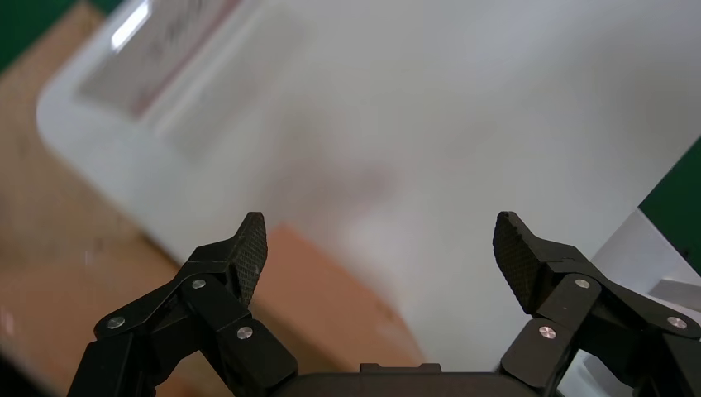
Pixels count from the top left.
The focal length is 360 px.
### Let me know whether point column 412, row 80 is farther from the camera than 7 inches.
Yes

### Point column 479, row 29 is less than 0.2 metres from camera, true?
No

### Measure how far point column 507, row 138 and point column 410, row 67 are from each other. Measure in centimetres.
13.5 centimetres

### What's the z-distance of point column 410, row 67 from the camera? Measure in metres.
0.394 metres

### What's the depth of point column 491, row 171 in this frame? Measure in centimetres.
40.7 centimetres

